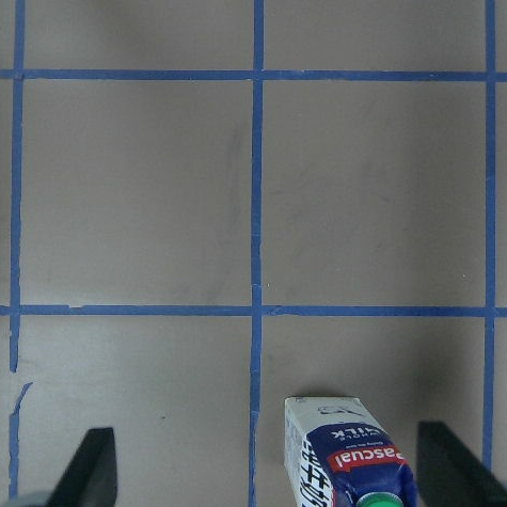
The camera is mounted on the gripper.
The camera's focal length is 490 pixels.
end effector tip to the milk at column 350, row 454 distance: 21.4 cm.
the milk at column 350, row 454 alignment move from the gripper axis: 7.4 cm to the right / 9.6 cm down.
